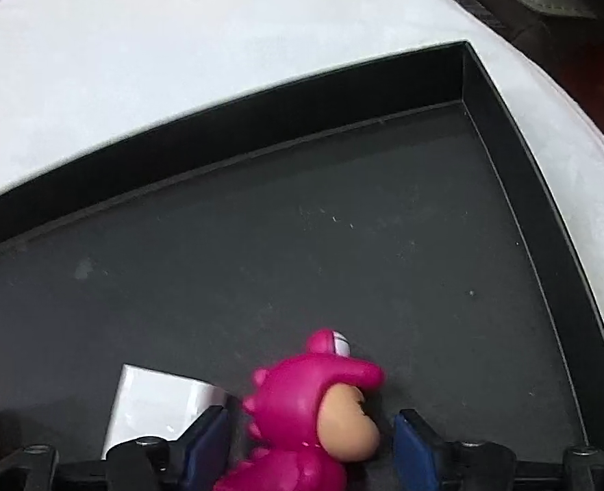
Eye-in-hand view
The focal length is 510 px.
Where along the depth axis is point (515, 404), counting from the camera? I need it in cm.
15.9 cm

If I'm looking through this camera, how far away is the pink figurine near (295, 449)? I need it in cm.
13.0 cm

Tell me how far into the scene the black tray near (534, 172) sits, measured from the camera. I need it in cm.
16.2 cm

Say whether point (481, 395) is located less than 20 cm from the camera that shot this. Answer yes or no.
yes

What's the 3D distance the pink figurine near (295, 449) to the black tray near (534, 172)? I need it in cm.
11.9 cm

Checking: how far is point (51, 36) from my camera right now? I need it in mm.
377 mm

